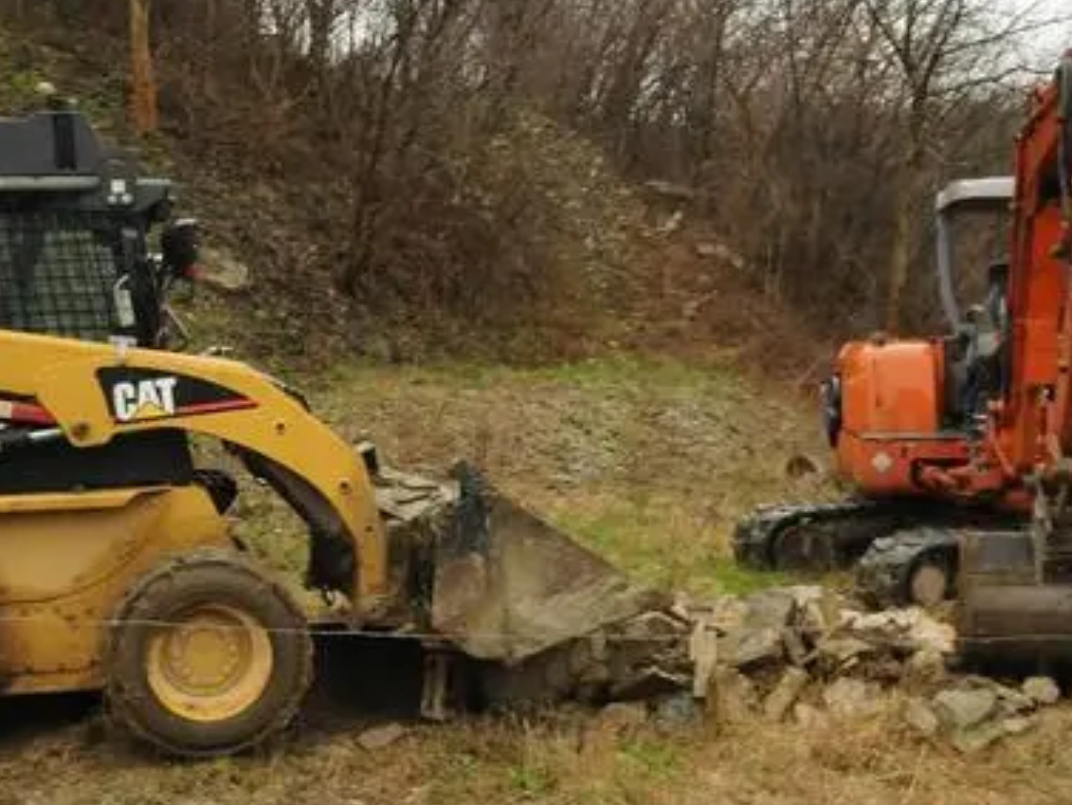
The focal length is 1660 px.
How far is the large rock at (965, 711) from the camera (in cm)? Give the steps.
Edge pixels: (934, 713), (1000, 700)
True size ≈ 27.4 cm
Size in pixels = √((1000 − 934)² + (713 − 700)²) = 67 px
Distance from the camera = focal length × true size / size in pixels = 1660 × 27.4 / 67 = 678.9 cm
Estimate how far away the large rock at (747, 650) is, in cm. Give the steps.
Edge pixels: (718, 655), (784, 641)
True size ≈ 29.4 cm
Size in pixels = √((784 − 718)² + (655 − 641)²) = 67 px
Distance from the camera = focal length × true size / size in pixels = 1660 × 29.4 / 67 = 728.4 cm
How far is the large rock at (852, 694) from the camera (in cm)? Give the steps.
Edge pixels: (821, 696), (882, 696)
True size ≈ 25.5 cm
Size in pixels = 882 − 821 = 61 px
Distance from the camera = focal length × true size / size in pixels = 1660 × 25.5 / 61 = 693.9 cm
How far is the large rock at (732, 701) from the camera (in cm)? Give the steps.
Edge pixels: (723, 666), (723, 728)
True size ≈ 25.9 cm
Size in pixels = 728 − 666 = 62 px
Distance from the camera = focal length × true size / size in pixels = 1660 × 25.9 / 62 = 693.5 cm
